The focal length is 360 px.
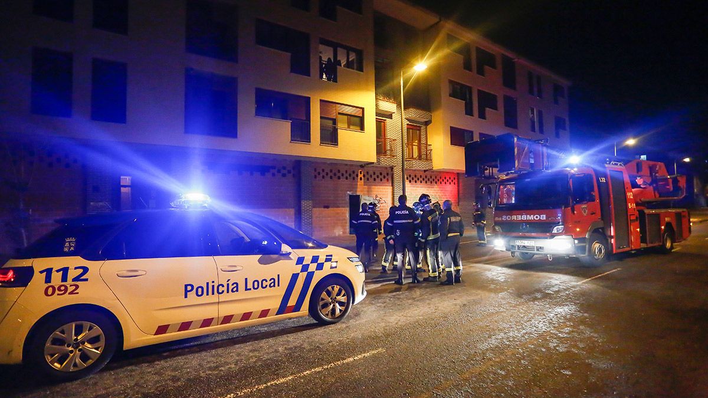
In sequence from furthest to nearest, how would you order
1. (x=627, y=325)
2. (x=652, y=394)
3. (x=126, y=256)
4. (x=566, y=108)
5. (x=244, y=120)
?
(x=566, y=108)
(x=244, y=120)
(x=627, y=325)
(x=126, y=256)
(x=652, y=394)

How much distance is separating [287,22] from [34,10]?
8.96 metres

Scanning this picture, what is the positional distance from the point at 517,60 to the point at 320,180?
2019 centimetres

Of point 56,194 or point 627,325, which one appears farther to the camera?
point 56,194

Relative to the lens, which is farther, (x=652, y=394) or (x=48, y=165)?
(x=48, y=165)

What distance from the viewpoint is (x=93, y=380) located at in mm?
3363

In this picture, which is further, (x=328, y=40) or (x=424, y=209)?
(x=328, y=40)

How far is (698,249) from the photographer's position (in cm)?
1219

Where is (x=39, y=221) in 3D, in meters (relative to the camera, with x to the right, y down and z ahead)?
(-10.55, 0.77, 11.94)

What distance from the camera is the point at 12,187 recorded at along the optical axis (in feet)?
36.4

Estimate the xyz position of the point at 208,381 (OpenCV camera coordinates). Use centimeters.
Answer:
(-135, 170, 331)

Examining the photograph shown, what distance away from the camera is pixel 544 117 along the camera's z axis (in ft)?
101

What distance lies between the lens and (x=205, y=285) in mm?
3955

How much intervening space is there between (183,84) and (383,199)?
11.6m

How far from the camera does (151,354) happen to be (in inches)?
157

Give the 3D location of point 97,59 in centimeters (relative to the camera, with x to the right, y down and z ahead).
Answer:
(-908, -493, 1262)

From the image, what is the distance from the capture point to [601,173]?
30.7 ft

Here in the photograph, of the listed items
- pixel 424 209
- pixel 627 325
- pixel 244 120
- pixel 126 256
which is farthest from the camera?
pixel 244 120

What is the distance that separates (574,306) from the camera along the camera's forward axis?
5559 mm

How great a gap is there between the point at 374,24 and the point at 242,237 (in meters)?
19.4

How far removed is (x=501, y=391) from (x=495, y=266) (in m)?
6.81

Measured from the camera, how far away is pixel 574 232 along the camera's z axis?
27.2 feet

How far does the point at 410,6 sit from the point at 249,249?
2071cm
